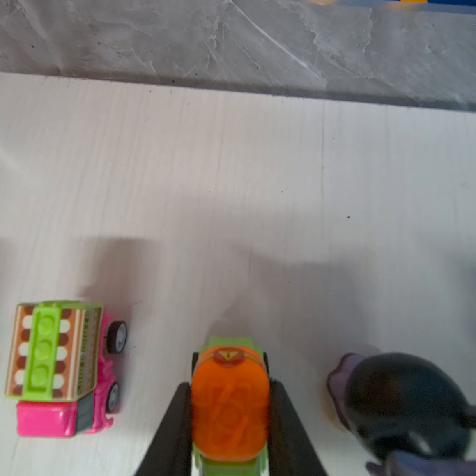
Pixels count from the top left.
(1) Do you know how wide the pink-top truck at (63, 382) is?
Options: 18 millimeters | 79 millimeters | 38 millimeters | 9 millimeters
Solution: 38 millimeters
